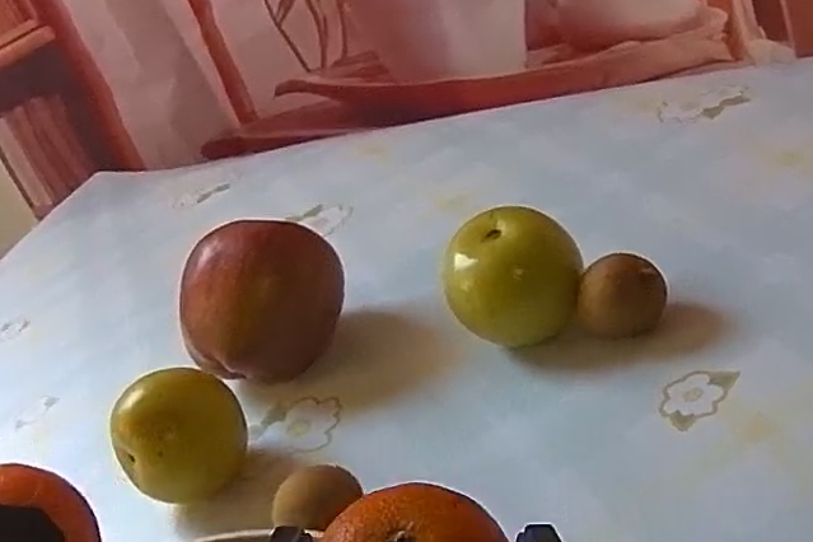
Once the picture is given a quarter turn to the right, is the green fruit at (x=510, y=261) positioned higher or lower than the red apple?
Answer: lower
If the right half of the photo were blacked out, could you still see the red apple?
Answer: yes
